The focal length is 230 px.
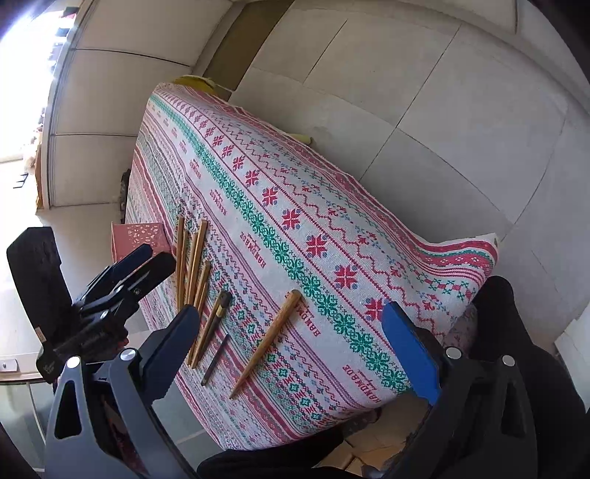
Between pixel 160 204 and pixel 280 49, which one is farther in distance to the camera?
pixel 280 49

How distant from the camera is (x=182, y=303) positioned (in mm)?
333

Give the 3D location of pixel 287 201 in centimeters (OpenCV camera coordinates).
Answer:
(-0.3, -3.1, 16.7)

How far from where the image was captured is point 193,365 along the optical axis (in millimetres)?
347

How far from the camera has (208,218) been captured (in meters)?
0.25

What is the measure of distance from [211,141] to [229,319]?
0.20 m

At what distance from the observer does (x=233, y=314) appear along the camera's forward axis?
23.0 centimetres

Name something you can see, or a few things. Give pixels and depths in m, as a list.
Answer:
- single wooden chopstick [269, 339]: 0.187 m

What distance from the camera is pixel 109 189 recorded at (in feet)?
2.98

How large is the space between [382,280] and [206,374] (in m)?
0.33

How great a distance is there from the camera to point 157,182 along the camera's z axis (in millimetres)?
386

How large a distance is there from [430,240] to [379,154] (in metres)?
0.20

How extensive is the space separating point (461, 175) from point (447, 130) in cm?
9.0

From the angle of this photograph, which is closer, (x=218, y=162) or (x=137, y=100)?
(x=218, y=162)

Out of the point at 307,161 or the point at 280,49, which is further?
the point at 280,49

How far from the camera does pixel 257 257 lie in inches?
7.68

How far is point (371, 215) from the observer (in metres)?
0.18

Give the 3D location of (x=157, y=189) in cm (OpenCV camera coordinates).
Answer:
(-26.3, -10.6, 38.4)
